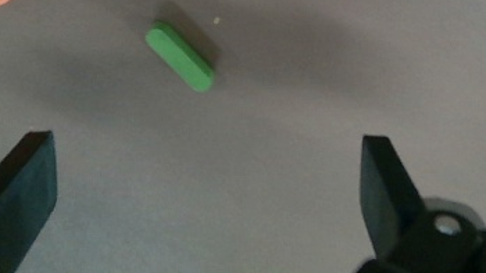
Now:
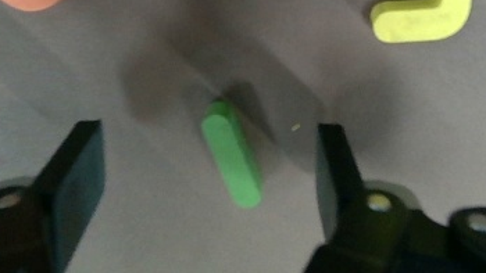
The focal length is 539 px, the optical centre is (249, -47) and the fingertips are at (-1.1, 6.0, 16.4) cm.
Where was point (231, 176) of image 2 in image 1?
[182, 71]
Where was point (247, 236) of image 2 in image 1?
[214, 114]
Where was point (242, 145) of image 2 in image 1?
[184, 47]
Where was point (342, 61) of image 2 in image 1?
out of view
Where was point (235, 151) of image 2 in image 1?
[176, 51]
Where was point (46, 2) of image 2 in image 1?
out of view
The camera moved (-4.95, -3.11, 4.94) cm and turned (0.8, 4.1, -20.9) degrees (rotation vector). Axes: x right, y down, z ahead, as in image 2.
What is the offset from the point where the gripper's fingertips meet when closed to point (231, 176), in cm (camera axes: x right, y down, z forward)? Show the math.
Same point in image 1: (182, 71)
Lens distortion: small
Corrected for the turn = (182, 71) rotated by (-0.8, -4.1, 20.9) degrees = (103, 41)
Shift in y = 41 - 176 = -135 px
Pixels from centre = 41 - (-47) = 88 px
Depth = (focal length * move down - pixels from centre * move ahead) / shift = (539 * (-3.11) - 88 * 4.94) / (-135) = (-1676.29 - 434.72) / (-135) = -2111.01 / (-135) = 15.6 cm
Right of the camera = (x - centre x) * depth / focal length = (231 - 249) * 15.6 / 539 = -0.5 cm
Down from the camera = (y - centre y) * depth / focal length = (176 - (-47)) * 15.6 / 539 = 6.5 cm
Offset = (right, down, depth) - fingertips = (-0.5, 6.5, 15.6) - (-1.1, 6.0, 16.4) = (0.6, 0.5, -0.8) cm
Between the fingers? yes
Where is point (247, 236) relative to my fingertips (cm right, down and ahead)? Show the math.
Same point in image 1: (214, 114)
Lens distortion: small
Corrected for the turn = (214, 114) rotated by (-0.8, -4.1, 20.9) degrees = (118, 93)
Shift in y = 93 - 236 = -143 px
Pixels from centre = 93 - (-47) = 140 px
Depth = (focal length * move down - pixels from centre * move ahead) / shift = (539 * (-3.11) - 140 * 4.94) / (-143) = (-1676.29 - 691.6) / (-143) = -2367.89 / (-143) = 16.6 cm
Right of the camera = (x - centre x) * depth / focal length = (247 - 249) * 16.6 / 539 = -0.1 cm
Down from the camera = (y - centre y) * depth / focal length = (236 - (-47)) * 16.6 / 539 = 8.7 cm
Offset = (right, down, depth) - fingertips = (-0.1, 8.7, 16.6) - (-1.1, 6.0, 16.4) = (1.0, 2.7, 0.2) cm
Between the fingers? no
